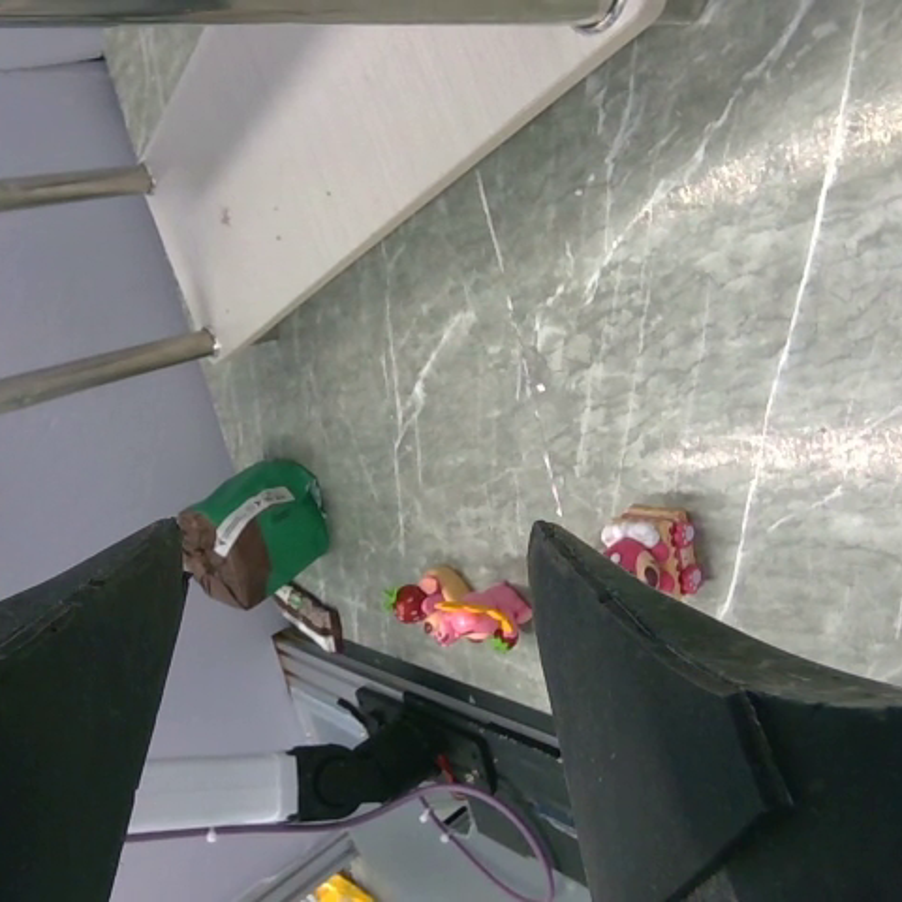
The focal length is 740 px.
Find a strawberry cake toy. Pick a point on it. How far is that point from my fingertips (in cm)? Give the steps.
Where the fingertips would meet: at (353, 538), depth ≈ 14.9 cm
Strawberry cake toy: at (649, 544), depth ≈ 39.9 cm
Ahead = object depth - fingertip depth = 39.9 - 14.9 = 25.0 cm
Right of the fingertips ≈ 15.1 cm
Down from the fingertips ≈ 3.4 cm
Total distance = √(ahead² + right² + down²) = √(25.0² + 15.1² + 3.4²) = 29.4 cm
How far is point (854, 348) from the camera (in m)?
0.318
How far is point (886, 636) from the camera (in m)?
0.345
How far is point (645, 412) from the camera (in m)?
0.412
